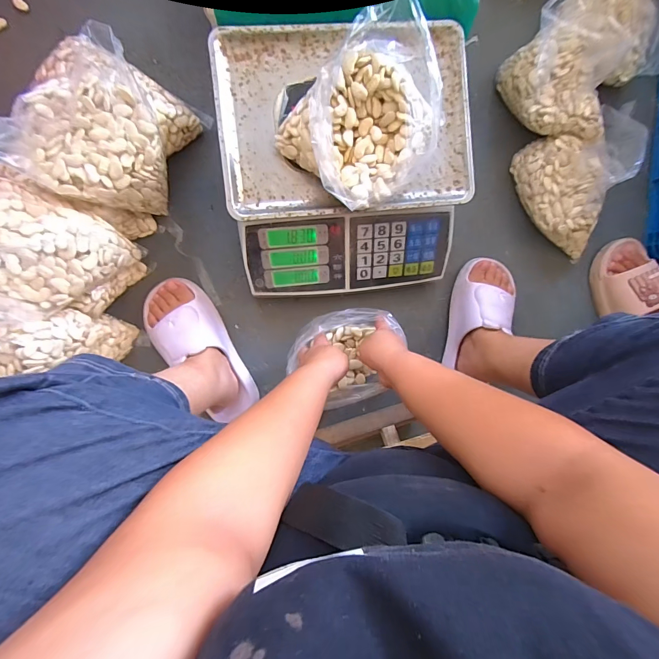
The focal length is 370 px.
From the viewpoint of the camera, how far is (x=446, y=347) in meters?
0.627

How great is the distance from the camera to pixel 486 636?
0.124 metres

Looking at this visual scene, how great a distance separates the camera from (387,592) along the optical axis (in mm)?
141

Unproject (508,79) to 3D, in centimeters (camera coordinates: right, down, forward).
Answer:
(28.9, -40.3, 58.9)

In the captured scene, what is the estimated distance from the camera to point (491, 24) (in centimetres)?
60.7

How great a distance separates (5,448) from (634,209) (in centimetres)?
94.1

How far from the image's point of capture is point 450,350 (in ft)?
2.034

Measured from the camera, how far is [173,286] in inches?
22.21

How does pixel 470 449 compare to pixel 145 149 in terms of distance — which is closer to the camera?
pixel 470 449

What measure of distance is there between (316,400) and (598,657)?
0.889 feet

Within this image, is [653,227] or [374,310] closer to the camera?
[374,310]

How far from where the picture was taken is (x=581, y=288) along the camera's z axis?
652mm

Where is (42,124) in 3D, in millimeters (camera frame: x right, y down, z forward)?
(-354, -254, 451)

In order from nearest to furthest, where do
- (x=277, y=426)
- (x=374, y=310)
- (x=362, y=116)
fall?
(x=277, y=426), (x=362, y=116), (x=374, y=310)

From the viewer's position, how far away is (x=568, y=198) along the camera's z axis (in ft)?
1.925

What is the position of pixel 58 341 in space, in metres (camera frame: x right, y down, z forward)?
(-0.339, 0.015, 0.456)

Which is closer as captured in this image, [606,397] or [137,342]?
[606,397]

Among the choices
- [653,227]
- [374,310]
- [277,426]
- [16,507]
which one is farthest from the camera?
[653,227]

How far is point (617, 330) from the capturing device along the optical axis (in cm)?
35.9

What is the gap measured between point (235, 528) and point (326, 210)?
38.6 cm

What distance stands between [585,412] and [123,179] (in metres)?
0.576

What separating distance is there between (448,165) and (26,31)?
26.11 inches

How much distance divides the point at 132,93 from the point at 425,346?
0.566 meters
